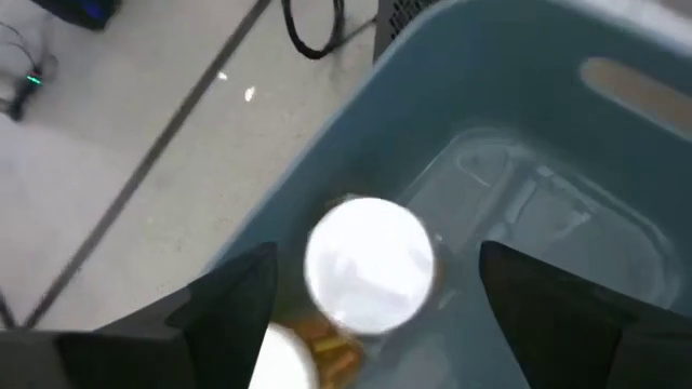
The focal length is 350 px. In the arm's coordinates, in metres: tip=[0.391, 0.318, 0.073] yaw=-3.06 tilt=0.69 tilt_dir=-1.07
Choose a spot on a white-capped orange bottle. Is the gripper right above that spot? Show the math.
White-capped orange bottle: pixel (370, 263)
Spot straight below the gripper: (382, 259)
Gap right in the image ~ -0.004 m
Gap up in the image ~ -0.002 m
Image right, in the arm's axes = (cos(yaw), sin(yaw)) = (cos(-3.06), sin(-3.06)) = (-0.997, -0.082)
Image up, in the arm's axes = (-sin(yaw), cos(yaw)) = (0.082, -0.997)
Move = gap right * image right + gap up * image up = -0.004 * (-0.997, -0.082) + (-0.002) * (0.082, -0.997) = (0.004, 0.002) m
Goal = tip + move = (0.391, 0.318) + (0.004, 0.002) = (0.395, 0.320) m
Distance to move = sqrt(0.004**2 + 0.002**2) = 0.004 m
Lined up (within 0.02 m)? 0.004 < 0.02, so yes
